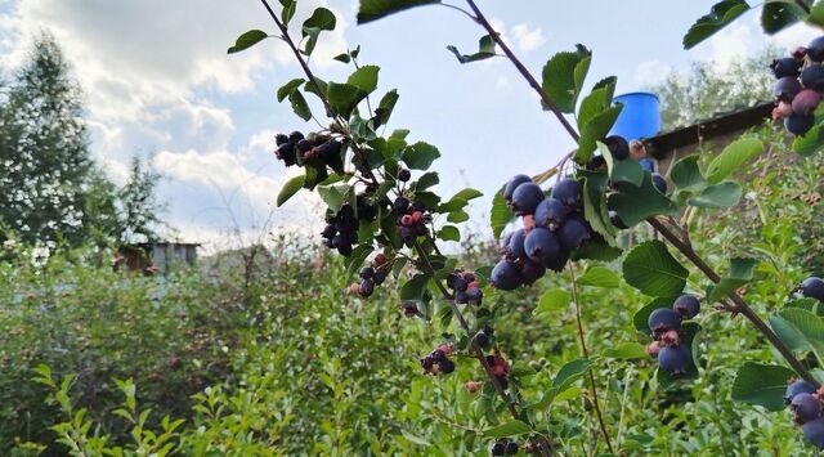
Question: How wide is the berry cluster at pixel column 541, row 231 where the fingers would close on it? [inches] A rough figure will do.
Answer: around 1in

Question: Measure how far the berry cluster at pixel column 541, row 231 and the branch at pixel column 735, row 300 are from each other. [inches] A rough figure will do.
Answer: around 3in

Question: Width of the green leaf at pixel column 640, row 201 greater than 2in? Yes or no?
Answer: no

